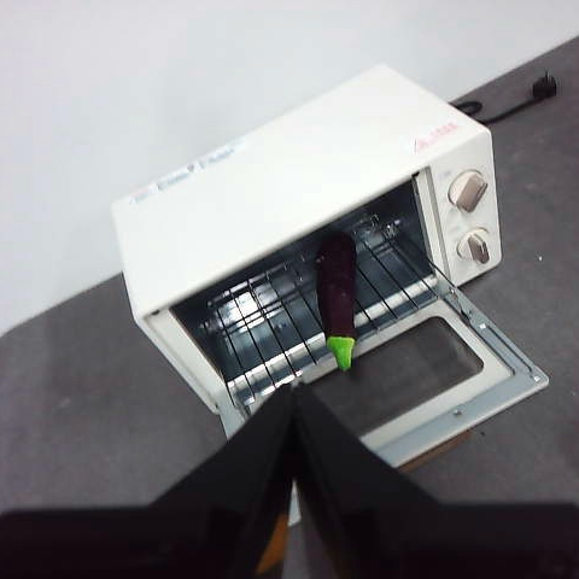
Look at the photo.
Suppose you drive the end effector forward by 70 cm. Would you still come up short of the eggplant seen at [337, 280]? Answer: no
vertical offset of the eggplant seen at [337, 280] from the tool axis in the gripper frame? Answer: down 11.3 cm
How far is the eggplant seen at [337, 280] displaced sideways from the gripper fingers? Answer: right 4.4 cm
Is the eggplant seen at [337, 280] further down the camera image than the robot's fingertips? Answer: no
